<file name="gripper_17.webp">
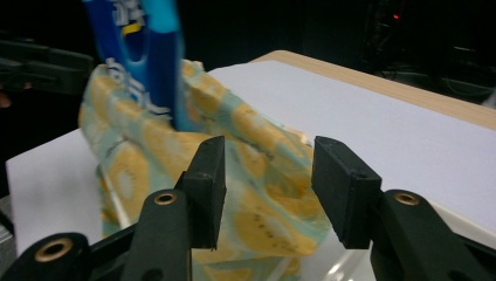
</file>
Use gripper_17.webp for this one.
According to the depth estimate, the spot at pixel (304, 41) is 160 cm from the camera.
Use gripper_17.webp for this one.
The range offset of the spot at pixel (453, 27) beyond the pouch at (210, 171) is 123 cm.
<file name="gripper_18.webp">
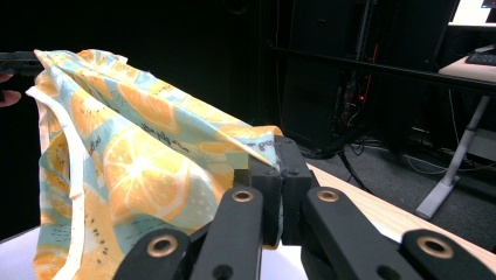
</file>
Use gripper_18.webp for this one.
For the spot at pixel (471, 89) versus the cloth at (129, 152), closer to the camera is the cloth at (129, 152).
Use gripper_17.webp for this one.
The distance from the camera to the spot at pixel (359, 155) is 32 cm.
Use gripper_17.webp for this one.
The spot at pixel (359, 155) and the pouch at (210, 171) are 29 cm apart.
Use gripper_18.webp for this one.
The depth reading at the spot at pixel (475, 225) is 125 cm.
